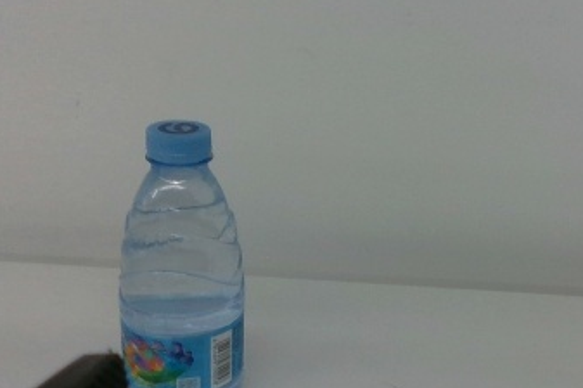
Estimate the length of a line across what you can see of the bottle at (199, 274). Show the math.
Actual size ~ 6.6 cm
Edge pixels: (120, 274), (243, 274)
Size in pixels = 243 - 120 = 123 px
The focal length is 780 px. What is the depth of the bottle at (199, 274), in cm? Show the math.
Depth = focal length * actual size / size in pixels = 780 * 6.6 / 123 = 41.9 cm
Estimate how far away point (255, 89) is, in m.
0.629
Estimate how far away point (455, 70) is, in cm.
62.2
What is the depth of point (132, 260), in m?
0.419
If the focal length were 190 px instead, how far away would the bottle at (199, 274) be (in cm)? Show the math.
Depth = focal length * actual size / size in pixels = 190 * 6.6 / 123 = 10.2 cm
